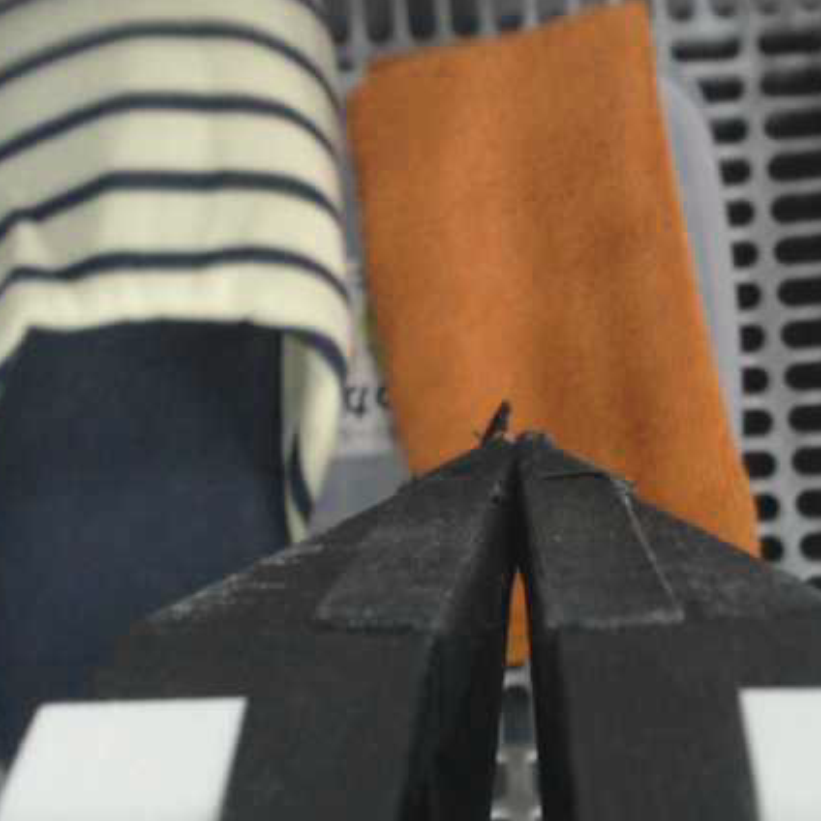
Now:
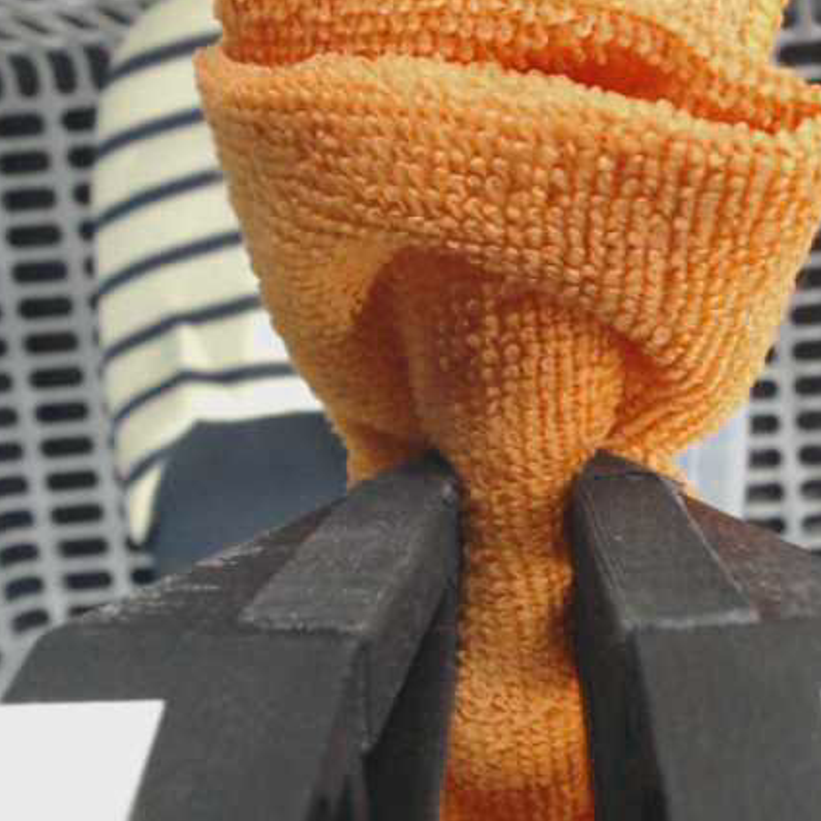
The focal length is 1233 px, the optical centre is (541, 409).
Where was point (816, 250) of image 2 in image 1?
[809, 258]
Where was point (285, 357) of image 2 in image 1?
[147, 249]
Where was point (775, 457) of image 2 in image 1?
[773, 503]
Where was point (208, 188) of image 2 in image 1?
[68, 61]
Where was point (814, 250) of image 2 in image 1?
[805, 257]
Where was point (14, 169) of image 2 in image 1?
out of view
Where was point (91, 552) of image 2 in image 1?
out of view
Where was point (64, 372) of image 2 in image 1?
out of view
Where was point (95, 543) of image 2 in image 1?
out of view
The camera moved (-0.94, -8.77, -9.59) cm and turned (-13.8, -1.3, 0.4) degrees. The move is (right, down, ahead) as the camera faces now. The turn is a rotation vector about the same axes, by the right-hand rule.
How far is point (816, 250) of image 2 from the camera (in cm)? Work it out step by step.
Match in image 1: (809, 258)
Lens distortion: small
Without the rotation = (809, 258) rotated by (13.8, 1.3, -0.4) degrees = (854, -63)
Disparity in y = -63 - 250 = -313 px
Pixels from centre = -63 - 409 = -472 px
Depth = (focal length · move down - pixels from centre · move ahead) / disparity = (1233 · (-8.77) - (-472) · (-9.59)) / (-313) = (-10813.41 - 4526.48) / (-313) = -15339.89 / (-313) = 49.0 cm
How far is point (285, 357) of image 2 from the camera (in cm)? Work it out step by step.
Match in image 1: (147, 249)
Lens distortion: small
Without the rotation = (147, 249) rotated by (13.8, 1.3, -0.4) degrees = (152, -64)
Disparity in y = -64 - 357 = -421 px
Pixels from centre = -64 - 409 = -473 px
Depth = (focal length · move down - pixels from centre · move ahead) / disparity = (1233 · (-8.77) - (-473) · (-9.59)) / (-421) = (-10813.41 - 4536.07) / (-421) = -15349.48 / (-421) = 36.5 cm
